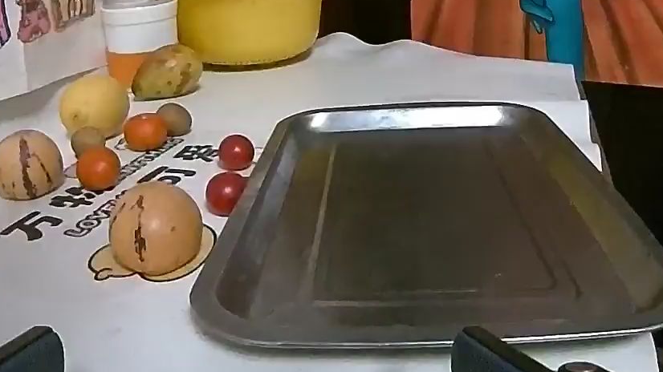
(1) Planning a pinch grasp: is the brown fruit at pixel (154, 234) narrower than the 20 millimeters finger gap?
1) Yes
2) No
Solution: 2)
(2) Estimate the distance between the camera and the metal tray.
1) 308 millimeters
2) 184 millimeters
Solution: 1)
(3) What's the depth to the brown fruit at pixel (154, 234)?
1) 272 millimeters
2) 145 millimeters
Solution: 1)
